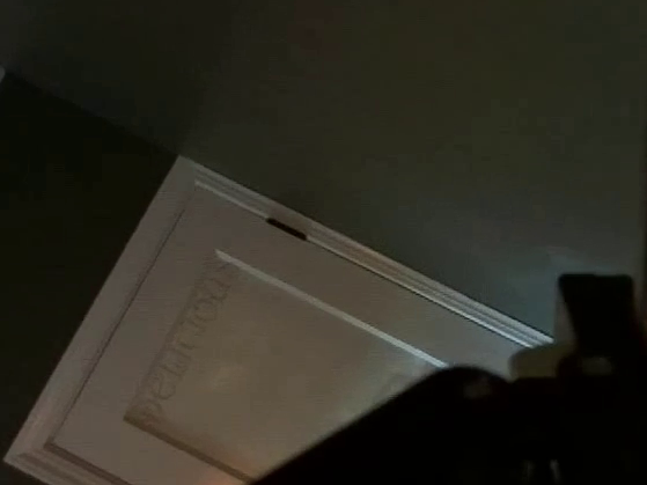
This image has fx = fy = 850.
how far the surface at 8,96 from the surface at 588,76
1.59m
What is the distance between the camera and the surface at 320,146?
1.12m
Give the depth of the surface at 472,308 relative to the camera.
1.71m
